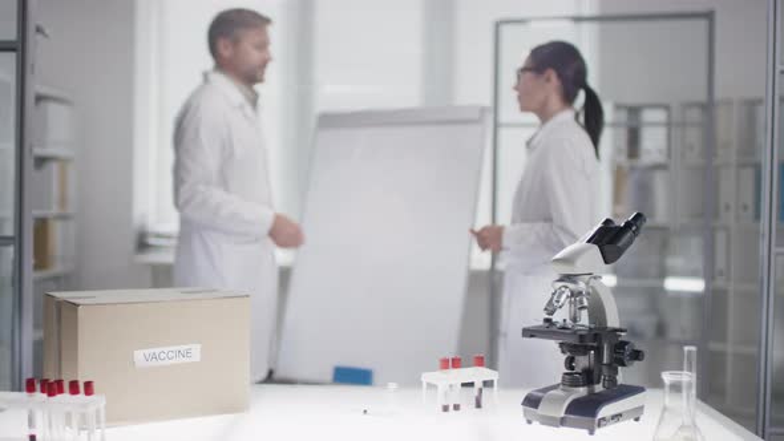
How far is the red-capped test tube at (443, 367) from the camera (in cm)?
182.6
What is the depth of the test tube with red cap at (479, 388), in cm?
186.3
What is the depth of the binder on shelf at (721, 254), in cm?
415.6
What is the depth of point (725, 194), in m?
4.12
